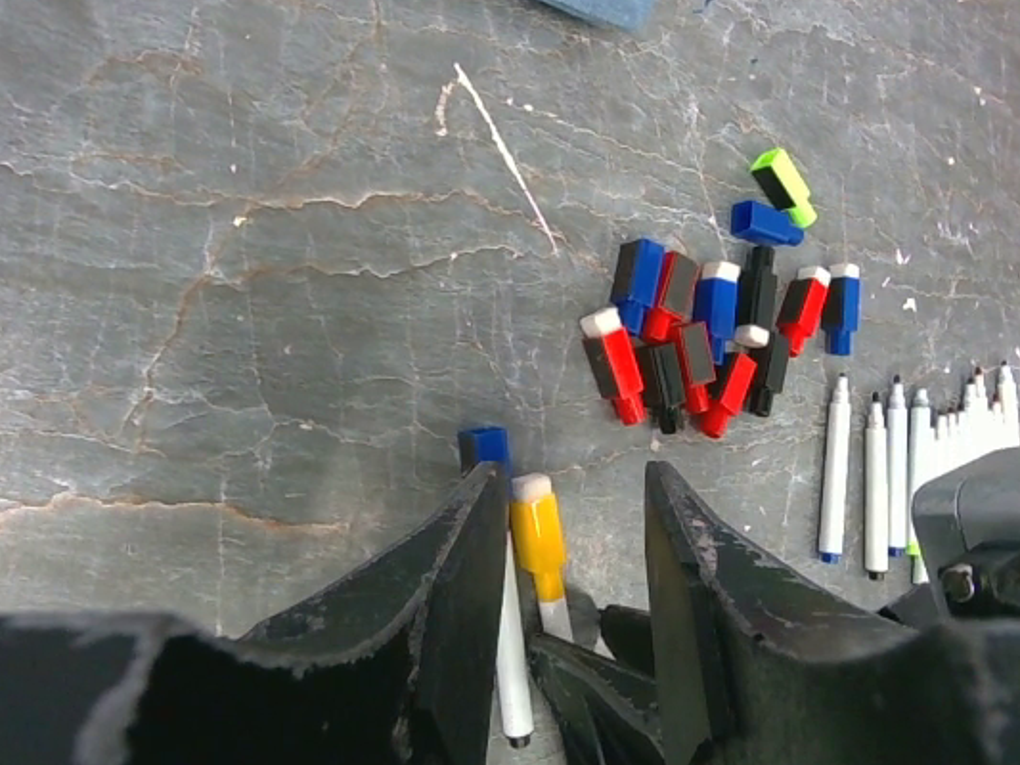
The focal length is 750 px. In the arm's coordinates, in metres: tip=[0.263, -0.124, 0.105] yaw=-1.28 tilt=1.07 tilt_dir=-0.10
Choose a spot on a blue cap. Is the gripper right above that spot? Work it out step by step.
Blue cap: pixel (487, 442)
Where the gripper would land: (399, 464)
Offset right in the image ≈ 0.023 m
Offset up in the image ≈ 0.007 m
Image right, in the arm's axes = (cos(yaw), sin(yaw)) = (cos(-1.28), sin(-1.28)) = (0.287, -0.958)
Image up, in the arm's axes = (-sin(yaw), cos(yaw)) = (0.958, 0.287)
Move = offset right * image right + offset up * image up = 0.023 * (0.287, -0.958) + 0.007 * (0.958, 0.287) = (0.013, -0.020) m
New position = tip + move = (0.263, -0.124) + (0.013, -0.020) = (0.276, -0.144) m
Distance to move = sqrt(0.013^2 + (-0.020)^2) = 0.024 m
Lined up (within 0.02 m)? 0.024 >= 0.02, so no
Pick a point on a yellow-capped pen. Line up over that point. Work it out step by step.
Yellow-capped pen: pixel (532, 507)
Where the gripper would land: (399, 464)
Offset right in the image ≈ 0.040 m
Offset up in the image ≈ -0.014 m
Image right, in the arm's axes = (cos(yaw), sin(yaw)) = (cos(-1.28), sin(-1.28)) = (0.287, -0.958)
Image up, in the arm's axes = (-sin(yaw), cos(yaw)) = (0.958, 0.287)
Move = offset right * image right + offset up * image up = 0.040 * (0.287, -0.958) + (-0.014) * (0.958, 0.287) = (-0.002, -0.042) m
New position = tip + move = (0.263, -0.124) + (-0.002, -0.042) = (0.261, -0.166) m
Distance to move = sqrt((-0.002)^2 + (-0.042)^2) = 0.042 m
Lined up before moving (within 0.02 m)? 0.042 >= 0.02, so no
